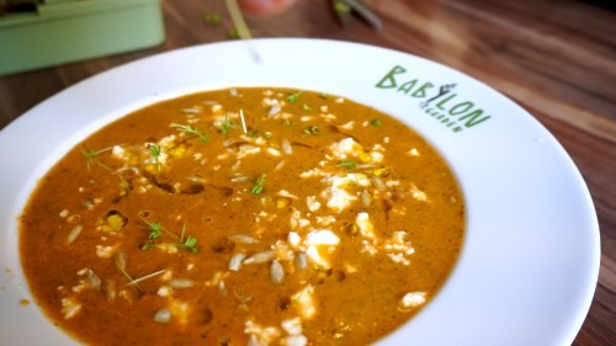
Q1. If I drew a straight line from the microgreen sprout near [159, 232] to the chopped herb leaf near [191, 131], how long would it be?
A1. about 7.3 centimeters

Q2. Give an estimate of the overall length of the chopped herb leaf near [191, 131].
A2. about 1.9 centimeters

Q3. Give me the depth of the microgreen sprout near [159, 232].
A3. about 41.1 centimeters

